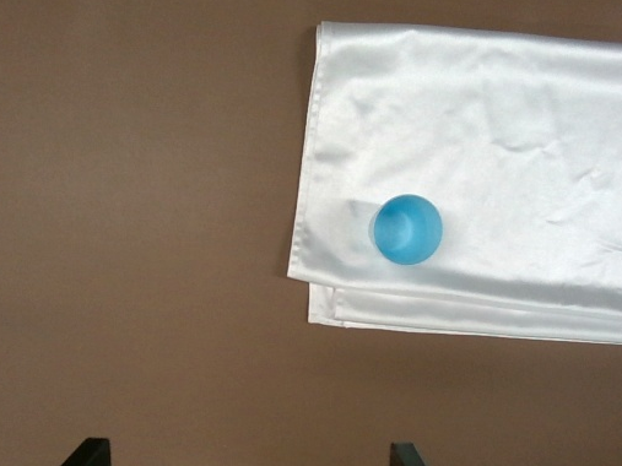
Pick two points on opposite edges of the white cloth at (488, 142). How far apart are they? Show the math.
Physical size ≈ 35.9 cm
Endpoints: (476, 334), (495, 34)
Apparent size = √((495 − 476)² + (334 − 34)²) = 301 px
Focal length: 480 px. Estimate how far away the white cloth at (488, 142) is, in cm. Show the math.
Distance = focal length × physical size ÷ apparent size = 480 × 35.9 ÷ 301 = 57.2 cm
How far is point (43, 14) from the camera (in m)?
0.564
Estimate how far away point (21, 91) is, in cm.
57.4
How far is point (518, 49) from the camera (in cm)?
55.6
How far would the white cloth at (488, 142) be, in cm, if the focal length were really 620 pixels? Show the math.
Distance = focal length × physical size ÷ apparent size = 620 × 35.9 ÷ 301 = 73.9 cm
